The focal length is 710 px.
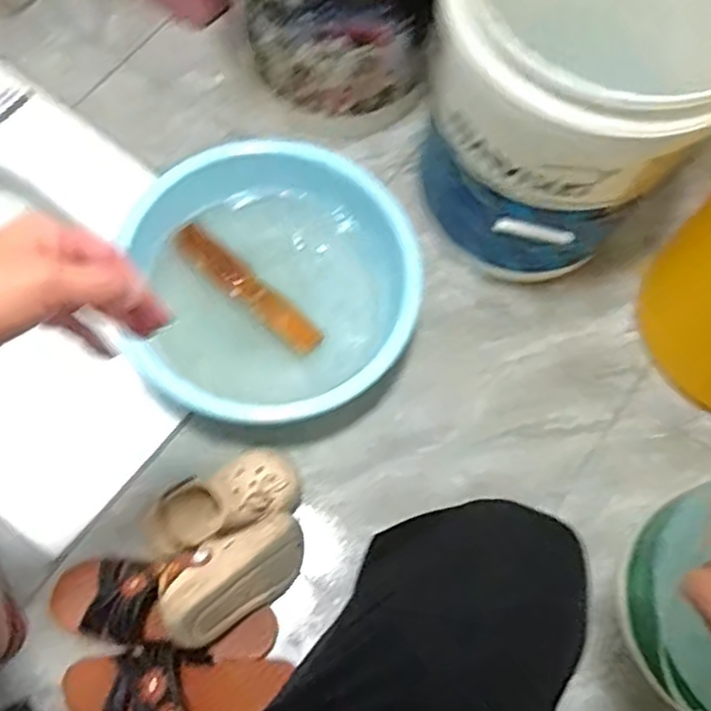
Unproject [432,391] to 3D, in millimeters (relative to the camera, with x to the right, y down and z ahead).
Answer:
(91, 45, 846)

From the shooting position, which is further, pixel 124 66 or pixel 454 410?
pixel 124 66

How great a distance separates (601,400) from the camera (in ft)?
2.81

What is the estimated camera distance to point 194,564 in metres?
0.67

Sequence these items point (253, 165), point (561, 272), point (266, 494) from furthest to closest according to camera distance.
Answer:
point (561, 272) → point (253, 165) → point (266, 494)

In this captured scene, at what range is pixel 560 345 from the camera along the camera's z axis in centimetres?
88.5

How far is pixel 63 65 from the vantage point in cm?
98.6

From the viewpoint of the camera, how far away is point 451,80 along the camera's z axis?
2.267ft

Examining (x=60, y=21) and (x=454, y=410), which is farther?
(x=60, y=21)

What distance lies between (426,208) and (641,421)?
370 millimetres

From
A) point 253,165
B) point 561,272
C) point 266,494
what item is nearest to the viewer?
point 266,494

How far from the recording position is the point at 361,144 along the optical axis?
98.4 cm

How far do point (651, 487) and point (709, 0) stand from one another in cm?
51.1

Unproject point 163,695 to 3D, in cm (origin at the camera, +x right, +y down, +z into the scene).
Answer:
(-17.9, 31.7, 63.6)

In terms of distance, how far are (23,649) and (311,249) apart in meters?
0.55

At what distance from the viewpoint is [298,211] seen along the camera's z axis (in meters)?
0.86

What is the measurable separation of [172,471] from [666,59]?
0.70 meters

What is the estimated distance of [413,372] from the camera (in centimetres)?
85.0

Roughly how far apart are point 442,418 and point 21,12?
830 millimetres

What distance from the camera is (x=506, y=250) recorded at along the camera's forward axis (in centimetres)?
82.0

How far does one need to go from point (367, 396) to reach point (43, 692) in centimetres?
46.7

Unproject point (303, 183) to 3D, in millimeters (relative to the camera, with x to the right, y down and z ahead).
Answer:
(-62, -201, 841)
